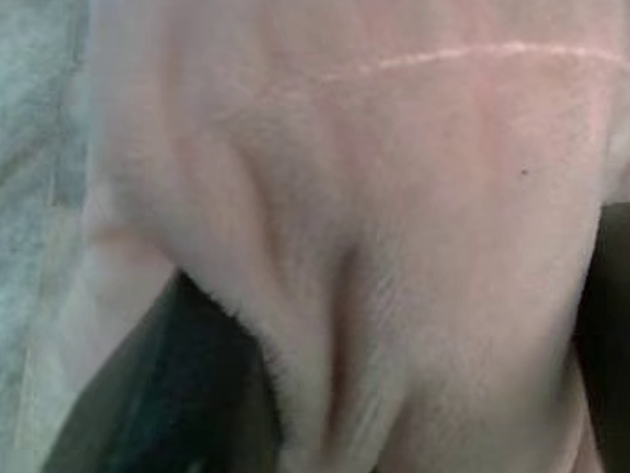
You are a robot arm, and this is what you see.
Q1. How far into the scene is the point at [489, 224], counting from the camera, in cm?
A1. I'd say 6.7 cm.

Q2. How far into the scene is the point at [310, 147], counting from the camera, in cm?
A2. I'd say 6.3 cm.

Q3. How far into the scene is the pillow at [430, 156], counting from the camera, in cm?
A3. I'd say 6.4 cm.

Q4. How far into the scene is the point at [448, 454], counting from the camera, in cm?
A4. I'd say 7.9 cm.

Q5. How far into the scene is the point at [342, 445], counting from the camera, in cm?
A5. I'd say 7.6 cm.

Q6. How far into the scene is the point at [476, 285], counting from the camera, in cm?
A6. I'd say 6.9 cm.

